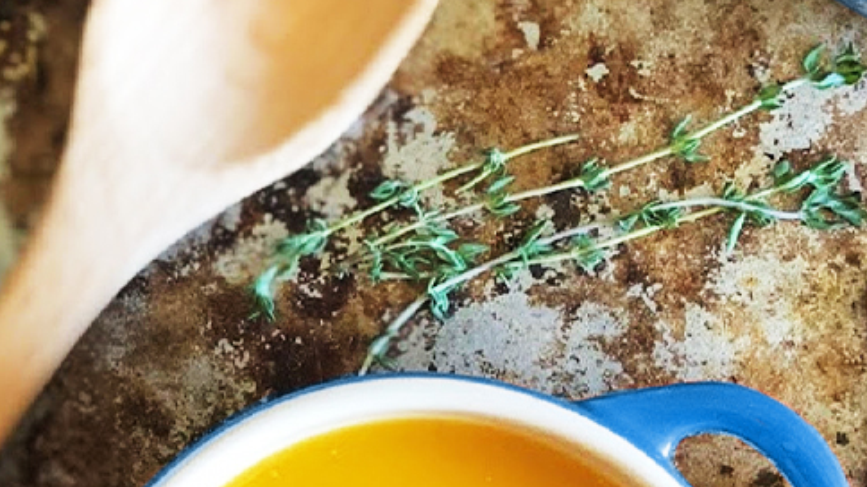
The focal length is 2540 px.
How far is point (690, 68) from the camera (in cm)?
39.2
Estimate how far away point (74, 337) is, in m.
0.378
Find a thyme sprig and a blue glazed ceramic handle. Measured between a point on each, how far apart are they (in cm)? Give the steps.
Thyme sprig: pixel (500, 203), depth: about 38.7 cm
Blue glazed ceramic handle: pixel (805, 477), depth: about 35.6 cm
Difference across the image: about 6.0 cm
Depth difference = 38.7 - 35.6 = 3.1 cm
Straight-line distance = sqrt(difference across the image^2 + depth difference^2) = sqrt(6.0^2 + 3.1^2) = 6.8 cm
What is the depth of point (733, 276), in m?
0.393
